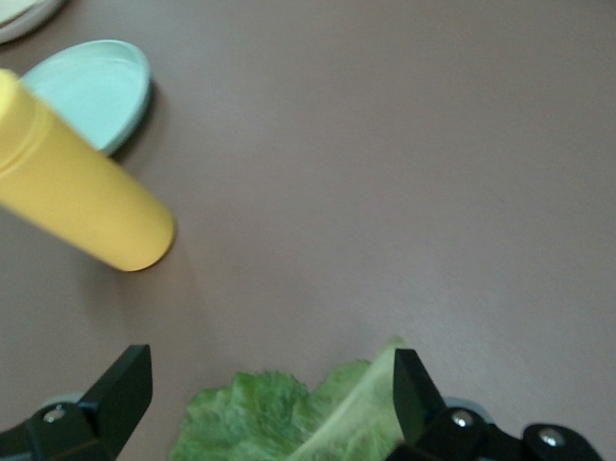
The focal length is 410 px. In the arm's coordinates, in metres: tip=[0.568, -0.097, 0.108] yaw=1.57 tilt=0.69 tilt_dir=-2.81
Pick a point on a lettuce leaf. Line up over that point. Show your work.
Lettuce leaf: pixel (266, 417)
Where the gripper would land: (329, 387)
Error right in the image: about -0.040 m
Error up in the image: about -0.016 m
Image right, in the arm's axes = (cos(yaw), sin(yaw)) = (cos(1.57), sin(1.57)) = (0.001, 1.000)
Image up, in the arm's axes = (-sin(yaw), cos(yaw)) = (-1.000, 0.001)
Move = error right * image right + error up * image up = -0.040 * (0.001, 1.000) + (-0.016) * (-1.000, 0.001) = (0.016, -0.040) m
Goal = tip + move = (0.568, -0.097) + (0.016, -0.040) = (0.584, -0.137) m
Length of the move = sqrt(0.016^2 + (-0.040)^2) = 0.043 m
Lined up to begin with (within 0.02 m)? 0.043 >= 0.02, so no
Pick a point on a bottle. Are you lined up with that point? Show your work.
Bottle: pixel (25, 159)
Where the gripper would land: (329, 387)
Error right in the image: about -0.127 m
Error up in the image: about 0.099 m
Image right, in the arm's axes = (cos(yaw), sin(yaw)) = (cos(1.57), sin(1.57)) = (0.001, 1.000)
Image up, in the arm's axes = (-sin(yaw), cos(yaw)) = (-1.000, 0.001)
Move = error right * image right + error up * image up = -0.127 * (0.001, 1.000) + 0.099 * (-1.000, 0.001) = (-0.099, -0.127) m
Goal = tip + move = (0.568, -0.097) + (-0.099, -0.127) = (0.469, -0.224) m
Length of the move = sqrt((-0.099)^2 + (-0.127)^2) = 0.161 m
Lined up (within 0.02 m)? 0.161 >= 0.02, so no
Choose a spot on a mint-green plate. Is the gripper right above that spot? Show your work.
Mint-green plate: pixel (95, 82)
Where the gripper would land: (329, 387)
Error right in the image: about -0.256 m
Error up in the image: about 0.332 m
Image right, in the arm's axes = (cos(yaw), sin(yaw)) = (cos(1.57), sin(1.57)) = (0.001, 1.000)
Image up, in the arm's axes = (-sin(yaw), cos(yaw)) = (-1.000, 0.001)
Move = error right * image right + error up * image up = -0.256 * (0.001, 1.000) + 0.332 * (-1.000, 0.001) = (-0.332, -0.256) m
Goal = tip + move = (0.568, -0.097) + (-0.332, -0.256) = (0.236, -0.353) m
Length of the move = sqrt((-0.332)^2 + (-0.256)^2) = 0.419 m
Lined up (within 0.02 m)? 0.419 >= 0.02, so no
